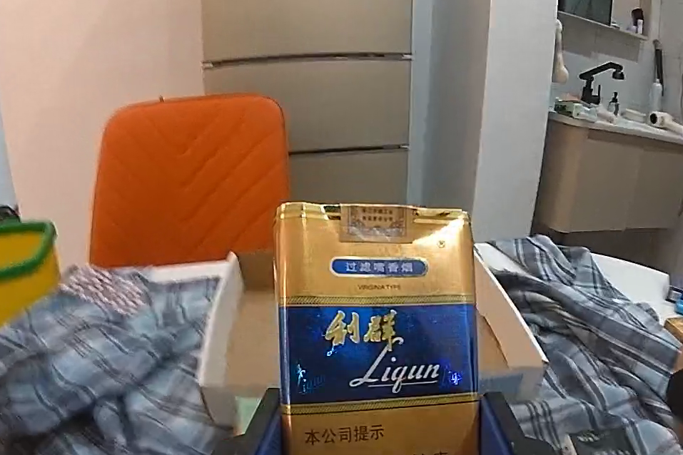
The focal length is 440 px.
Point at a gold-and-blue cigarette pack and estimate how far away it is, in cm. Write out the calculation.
Pixel: (372, 285)
Edges: (280, 366), (476, 356)
Span in pixels = sqrt((476 - 280)**2 + (366 - 356)**2) = 196 px
Real span ~ 5.1 cm
Depth = focal length * real span / span in pixels = 440 * 5.1 / 196 = 11.4 cm
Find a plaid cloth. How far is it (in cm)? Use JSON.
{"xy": [34, 421], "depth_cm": 20.0}
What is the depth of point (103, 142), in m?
0.618
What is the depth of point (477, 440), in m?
0.110
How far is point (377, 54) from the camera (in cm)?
97.4
